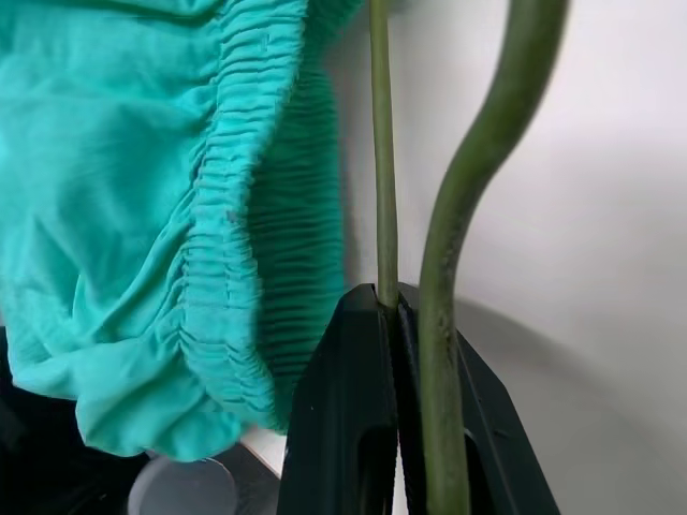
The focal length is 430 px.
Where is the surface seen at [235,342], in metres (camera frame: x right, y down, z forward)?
(-0.020, 0.016, 0.081)

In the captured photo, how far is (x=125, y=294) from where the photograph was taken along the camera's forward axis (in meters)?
0.095

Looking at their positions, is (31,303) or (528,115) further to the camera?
(31,303)

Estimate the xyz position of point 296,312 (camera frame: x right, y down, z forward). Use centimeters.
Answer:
(-1.0, 1.2, 9.6)

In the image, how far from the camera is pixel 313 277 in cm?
9.8

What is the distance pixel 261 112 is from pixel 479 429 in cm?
6.8

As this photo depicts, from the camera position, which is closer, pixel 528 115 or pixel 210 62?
pixel 528 115

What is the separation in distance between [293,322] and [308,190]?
3.0 cm

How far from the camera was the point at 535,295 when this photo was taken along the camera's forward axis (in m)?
0.092

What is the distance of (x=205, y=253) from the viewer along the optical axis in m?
0.085

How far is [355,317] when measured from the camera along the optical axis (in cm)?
7.5

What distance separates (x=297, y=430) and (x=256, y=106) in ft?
0.199

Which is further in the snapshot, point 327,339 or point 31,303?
point 31,303

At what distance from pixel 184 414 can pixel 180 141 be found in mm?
63

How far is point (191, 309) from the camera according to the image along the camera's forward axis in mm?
87

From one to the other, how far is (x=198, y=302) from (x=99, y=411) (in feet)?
0.122

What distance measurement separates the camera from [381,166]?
8.0 centimetres

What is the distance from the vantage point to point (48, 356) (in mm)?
107

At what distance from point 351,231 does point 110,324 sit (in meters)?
0.060

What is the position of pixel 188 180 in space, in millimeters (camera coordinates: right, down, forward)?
(-35, -18, 97)

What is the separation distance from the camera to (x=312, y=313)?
0.097 metres
